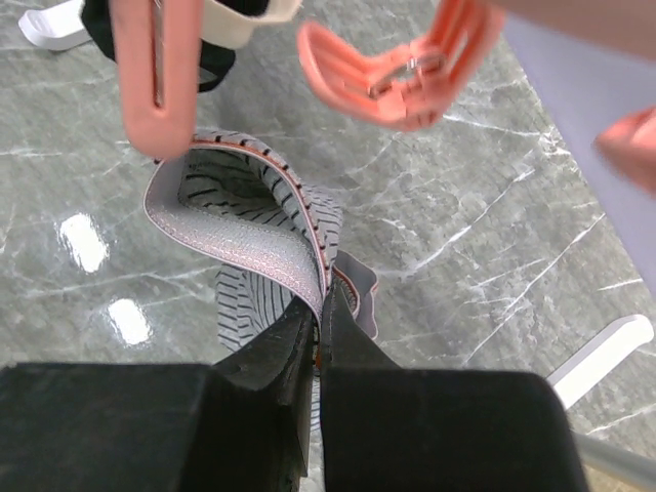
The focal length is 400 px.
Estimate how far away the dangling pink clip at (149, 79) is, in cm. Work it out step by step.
Actual size: about 1.4 cm
Edge pixels: (119, 79), (197, 79)
Size in the image = 197 - 119 = 78 px
Depth = focal length * actual size / size in the image = 400 * 1.4 / 78 = 7.2 cm
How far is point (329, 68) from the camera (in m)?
0.072
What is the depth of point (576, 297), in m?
0.468
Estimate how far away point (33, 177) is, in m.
0.374
